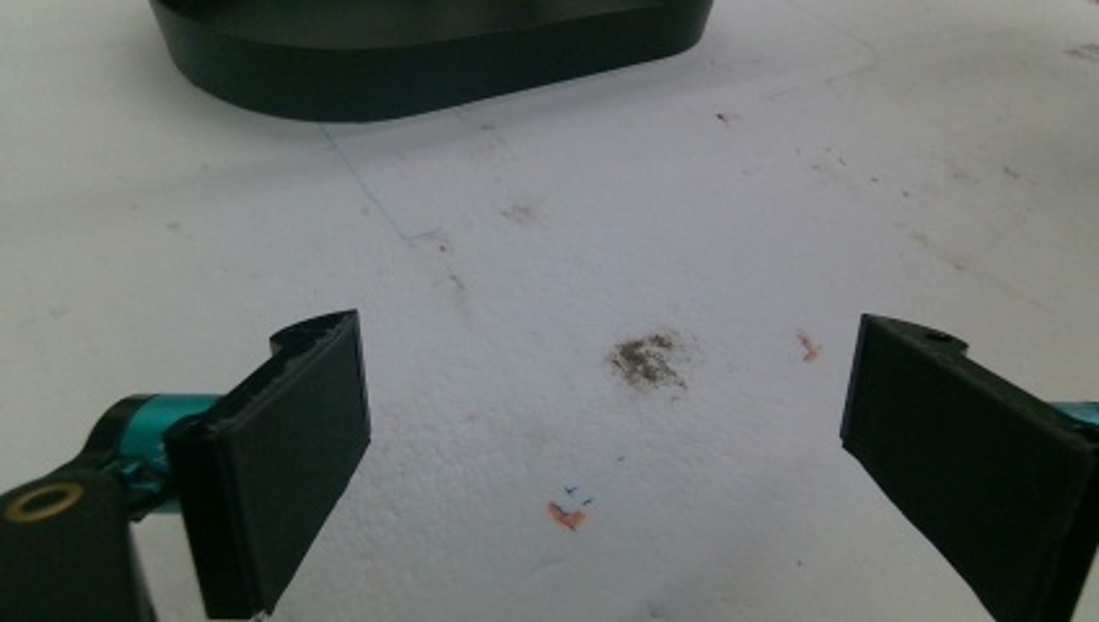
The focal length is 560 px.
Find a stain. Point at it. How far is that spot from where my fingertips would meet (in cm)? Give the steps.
Where the fingertips would meet: pixel (597, 348), depth ≈ 11.4 cm
Stain: pixel (638, 356), depth ≈ 17.2 cm
Ahead = object depth − fingertip depth = 17.2 − 11.4 = 5.8 cm
Right of the fingertips ≈ 1.7 cm
Down from the fingertips ≈ 0.6 cm
Distance = √(ahead² + right² + down²) = √(5.8² + 1.7² + 0.6²) = 6.1 cm
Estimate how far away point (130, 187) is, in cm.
18.8
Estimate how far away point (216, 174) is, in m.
0.20
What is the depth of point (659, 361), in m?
0.17
